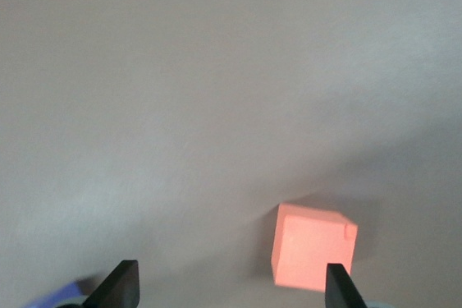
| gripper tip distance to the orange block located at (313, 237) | 120 mm. |
